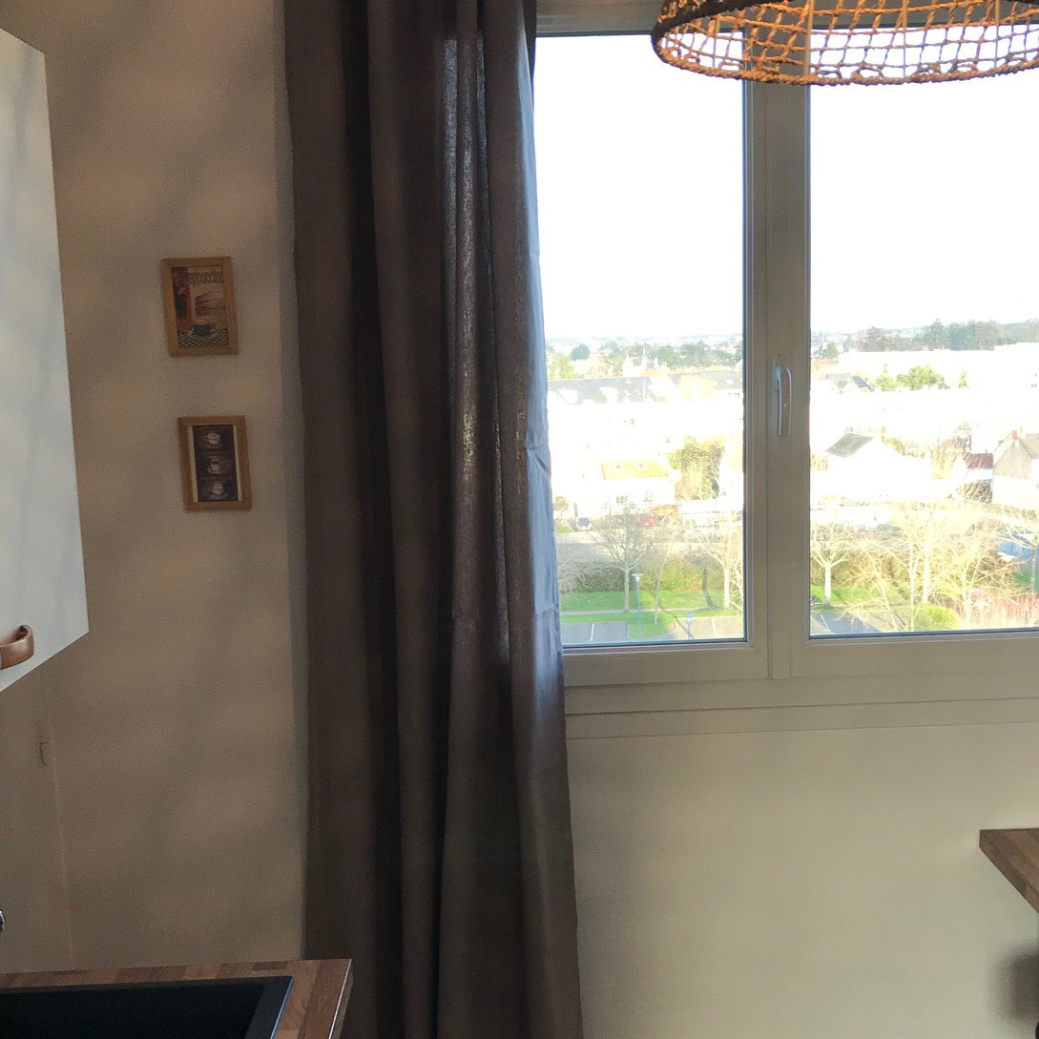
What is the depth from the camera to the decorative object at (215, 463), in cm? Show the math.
Edges: (215, 416), (215, 511)
Real size parallel to the image plane ≈ 17.0 cm
Size in the image = 511 - 416 = 95 px
Focal length ≈ 1560 px
Distance from the camera = focal length × real size / size in the image = 1560 × 17.0 / 95 = 279.2 cm
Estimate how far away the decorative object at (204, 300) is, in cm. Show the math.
Edges: (200, 257), (200, 355)
Real size parallel to the image plane ≈ 17.3 cm
Size in the image = 355 - 257 = 98 px
Distance from the camera = focal length × real size / size in the image = 1560 × 17.3 / 98 = 275.4 cm
